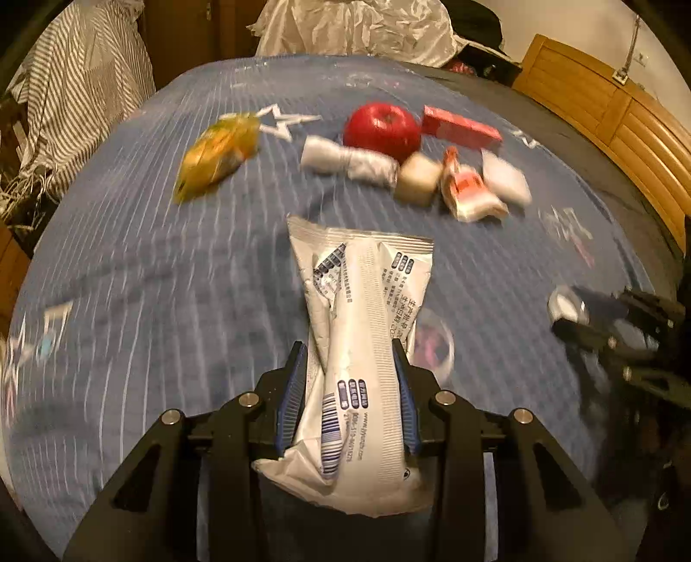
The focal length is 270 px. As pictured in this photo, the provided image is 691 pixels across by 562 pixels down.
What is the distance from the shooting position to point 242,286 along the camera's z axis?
0.135 metres

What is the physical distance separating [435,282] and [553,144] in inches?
29.03

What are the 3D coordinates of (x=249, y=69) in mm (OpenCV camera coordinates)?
(-277, -611, 519)

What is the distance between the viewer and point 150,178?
0.196 m

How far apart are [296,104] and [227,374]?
0.390 m

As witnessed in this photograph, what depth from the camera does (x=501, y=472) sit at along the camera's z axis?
0.056 m

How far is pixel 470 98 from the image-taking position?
58.8 cm

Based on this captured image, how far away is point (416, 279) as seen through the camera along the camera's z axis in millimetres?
131

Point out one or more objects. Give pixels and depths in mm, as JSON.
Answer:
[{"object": "blue star-patterned bedspread", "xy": [151, 281], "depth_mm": 130}, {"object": "lid", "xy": [566, 303], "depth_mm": 160}, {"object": "long white printed wrapper", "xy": [367, 329], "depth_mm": 101}]

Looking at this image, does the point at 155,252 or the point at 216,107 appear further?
the point at 216,107

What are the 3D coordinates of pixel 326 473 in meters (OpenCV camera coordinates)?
(-0.007, 0.061, 0.071)

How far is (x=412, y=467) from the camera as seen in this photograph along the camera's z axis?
72 mm

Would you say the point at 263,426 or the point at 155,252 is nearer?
the point at 263,426

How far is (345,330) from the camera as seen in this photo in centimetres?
9.9

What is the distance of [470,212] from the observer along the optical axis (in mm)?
197

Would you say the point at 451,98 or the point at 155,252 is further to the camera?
the point at 451,98

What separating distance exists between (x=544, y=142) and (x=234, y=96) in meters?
0.729
